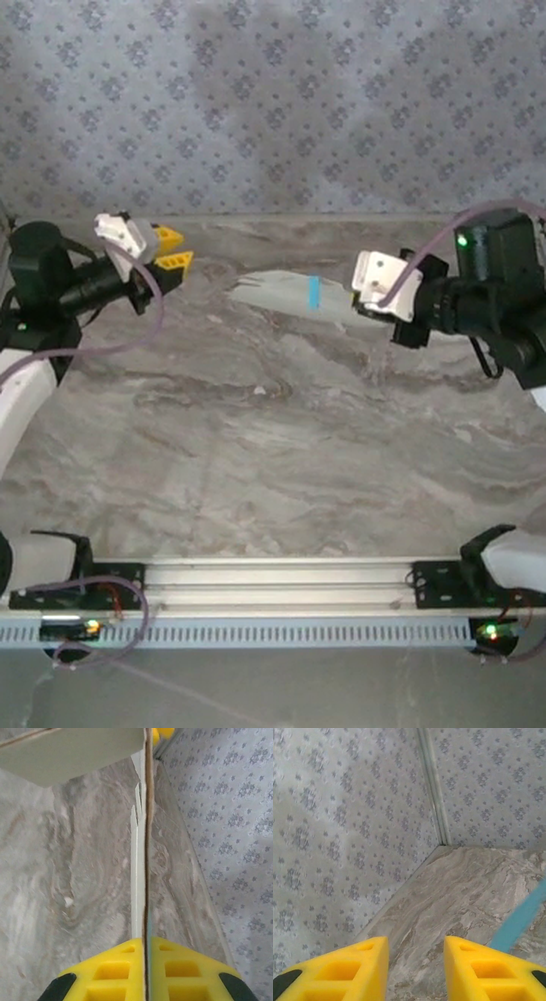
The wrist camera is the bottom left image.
Input: What's the straight distance from the point at (x=166, y=792) over to the point at (x=261, y=833)? In cm, please.
Output: Straight line: 37.2 cm.
Input: In terms of depth, which comes first from the camera: the point at (x=166, y=792) or the point at (x=43, y=863)?
Output: The point at (x=43, y=863), by the look of it.
Input: From this vantage point, how far off is the point at (x=242, y=960)? In cm, please.
Output: It's 61.7 cm away.
Input: depth of the point at (x=215, y=804) relative to the point at (x=261, y=833), how much more
In cm, please.
Output: 12.2 cm.
Input: Depth reading at the point at (x=190, y=914)? In cm, please.
Output: Depth: 61.6 cm.
